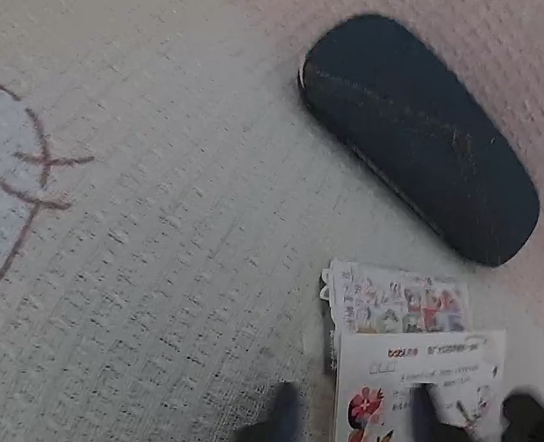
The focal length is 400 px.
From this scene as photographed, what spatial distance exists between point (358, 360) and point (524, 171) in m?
0.145

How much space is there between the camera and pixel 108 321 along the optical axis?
104 millimetres

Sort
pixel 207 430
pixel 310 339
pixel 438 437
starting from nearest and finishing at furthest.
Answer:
1. pixel 438 437
2. pixel 207 430
3. pixel 310 339

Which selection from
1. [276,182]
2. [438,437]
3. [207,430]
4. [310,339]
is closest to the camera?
[438,437]

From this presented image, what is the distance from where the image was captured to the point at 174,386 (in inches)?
4.15

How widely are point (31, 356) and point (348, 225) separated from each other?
131mm

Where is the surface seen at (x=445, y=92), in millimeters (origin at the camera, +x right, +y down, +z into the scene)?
(77, -64, 167)

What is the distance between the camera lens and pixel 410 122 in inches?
6.61

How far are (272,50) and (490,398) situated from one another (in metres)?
0.206

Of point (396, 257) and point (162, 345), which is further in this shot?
point (396, 257)

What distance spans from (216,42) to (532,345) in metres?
0.269

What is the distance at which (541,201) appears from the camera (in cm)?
20.9

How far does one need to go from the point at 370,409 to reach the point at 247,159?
0.104 metres

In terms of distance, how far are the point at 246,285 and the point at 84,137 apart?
7.7 centimetres

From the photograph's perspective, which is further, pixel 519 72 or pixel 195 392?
pixel 519 72

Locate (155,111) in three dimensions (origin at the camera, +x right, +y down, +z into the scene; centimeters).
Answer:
(-4.5, -4.2, 14.2)

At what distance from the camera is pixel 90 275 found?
107 mm

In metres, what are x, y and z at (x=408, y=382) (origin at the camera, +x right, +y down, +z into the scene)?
(0.050, 0.060, 0.132)

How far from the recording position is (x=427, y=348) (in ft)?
0.463

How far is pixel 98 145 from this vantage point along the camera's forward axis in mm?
125

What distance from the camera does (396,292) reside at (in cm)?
16.2

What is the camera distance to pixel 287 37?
7.73 inches
